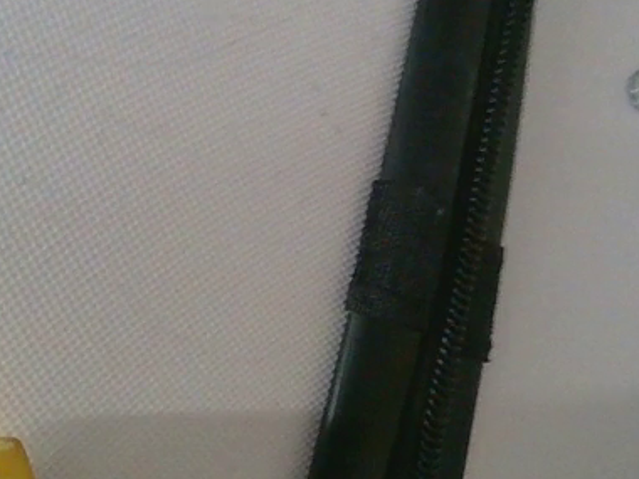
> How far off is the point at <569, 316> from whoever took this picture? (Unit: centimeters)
14.2
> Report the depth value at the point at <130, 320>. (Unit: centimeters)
10.4
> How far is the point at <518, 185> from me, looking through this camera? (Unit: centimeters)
13.6
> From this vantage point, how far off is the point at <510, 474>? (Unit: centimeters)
13.2
